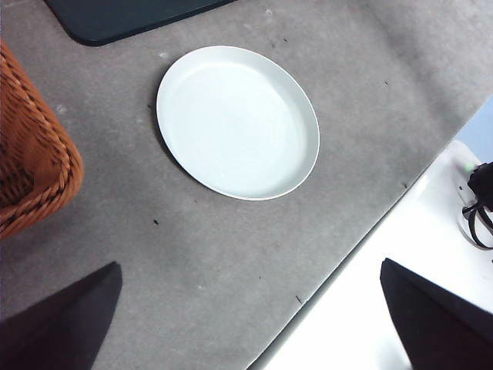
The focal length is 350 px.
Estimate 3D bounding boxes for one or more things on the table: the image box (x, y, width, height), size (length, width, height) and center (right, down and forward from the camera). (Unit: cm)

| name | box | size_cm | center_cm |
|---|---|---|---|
| white plate | [156, 46, 163, 154] | [18.4, 17.5, 1.6] | [-0.4, -7.1, 39.3] |

